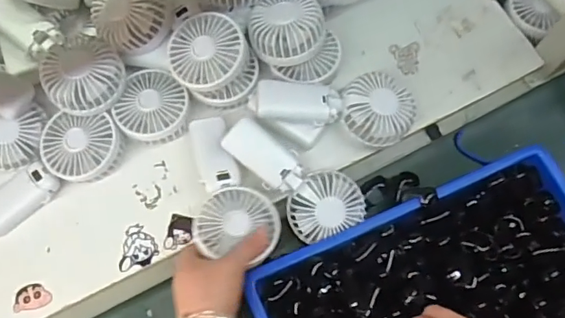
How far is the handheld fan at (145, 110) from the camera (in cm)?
59.5
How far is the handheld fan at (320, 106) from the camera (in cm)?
59.2
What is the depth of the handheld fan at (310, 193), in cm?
56.8
